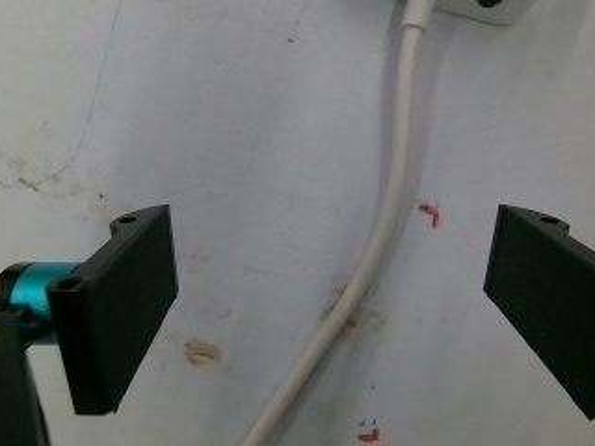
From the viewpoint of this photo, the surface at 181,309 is seventeen centimetres away.
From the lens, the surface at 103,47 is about seventeen centimetres away.
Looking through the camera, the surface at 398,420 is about seventeen centimetres away.
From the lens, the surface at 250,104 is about seventeen centimetres away.
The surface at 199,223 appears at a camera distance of seventeen centimetres.
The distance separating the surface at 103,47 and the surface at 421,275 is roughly seventeen centimetres.
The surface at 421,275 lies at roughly seventeen centimetres from the camera.
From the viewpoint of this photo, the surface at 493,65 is seventeen centimetres away.
